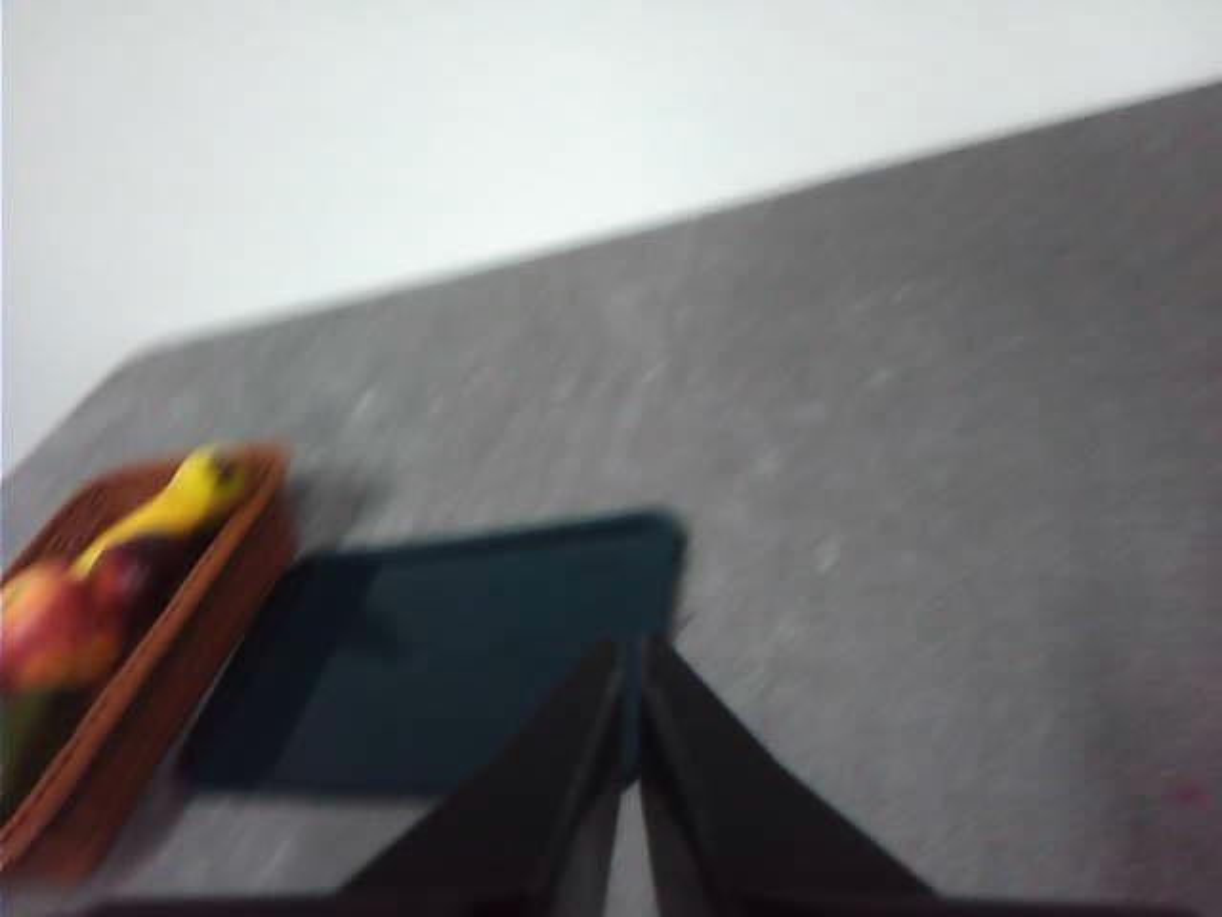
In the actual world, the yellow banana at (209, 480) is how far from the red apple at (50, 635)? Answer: The real-world distance between the yellow banana at (209, 480) and the red apple at (50, 635) is approximately 11.1 cm.
